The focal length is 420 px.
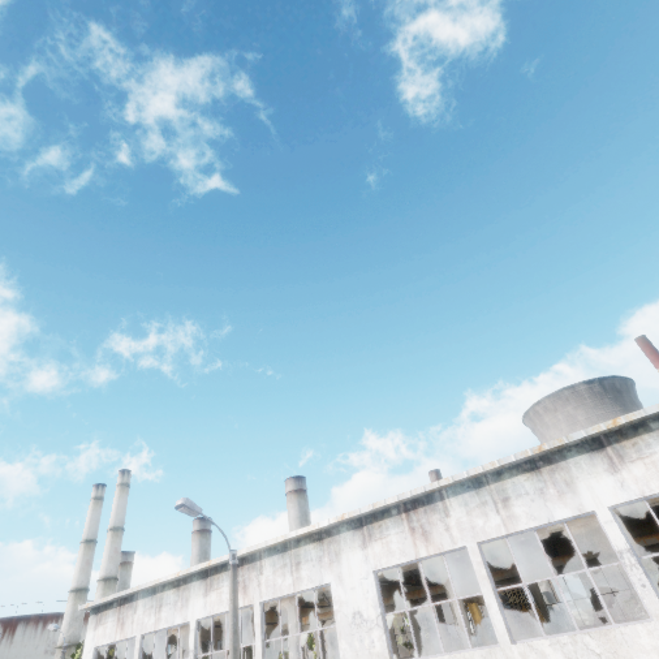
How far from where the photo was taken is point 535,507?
14.0 metres

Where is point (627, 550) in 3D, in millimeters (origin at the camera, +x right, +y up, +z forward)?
(8166, -6058, 12358)

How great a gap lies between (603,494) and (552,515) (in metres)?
1.59

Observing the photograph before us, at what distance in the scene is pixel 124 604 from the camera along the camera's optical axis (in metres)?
23.2

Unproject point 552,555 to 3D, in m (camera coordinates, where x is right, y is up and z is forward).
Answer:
(12.89, -13.08, 25.87)

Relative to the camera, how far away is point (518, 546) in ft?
69.2

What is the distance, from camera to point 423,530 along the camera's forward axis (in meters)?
15.7

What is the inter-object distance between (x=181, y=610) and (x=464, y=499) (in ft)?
49.4

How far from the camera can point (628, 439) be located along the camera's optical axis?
43.7 ft

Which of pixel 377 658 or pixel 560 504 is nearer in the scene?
pixel 560 504

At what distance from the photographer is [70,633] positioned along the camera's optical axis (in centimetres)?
5711

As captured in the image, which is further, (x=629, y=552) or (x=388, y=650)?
(x=388, y=650)

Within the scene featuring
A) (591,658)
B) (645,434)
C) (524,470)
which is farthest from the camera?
(524,470)

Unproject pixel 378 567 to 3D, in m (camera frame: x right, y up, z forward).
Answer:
(1.73, -8.73, 16.11)

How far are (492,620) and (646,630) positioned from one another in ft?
12.6

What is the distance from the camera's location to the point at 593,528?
2772cm

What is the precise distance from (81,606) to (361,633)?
18758 millimetres

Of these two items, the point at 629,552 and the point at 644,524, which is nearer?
the point at 629,552

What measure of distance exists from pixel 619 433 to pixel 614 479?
142 cm

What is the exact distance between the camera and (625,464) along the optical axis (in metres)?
13.1

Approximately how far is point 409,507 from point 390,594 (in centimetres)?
2165

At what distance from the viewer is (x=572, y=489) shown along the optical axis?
13.6 m

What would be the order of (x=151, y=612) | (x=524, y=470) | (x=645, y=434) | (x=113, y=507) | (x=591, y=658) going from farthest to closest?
(x=113, y=507)
(x=151, y=612)
(x=524, y=470)
(x=645, y=434)
(x=591, y=658)
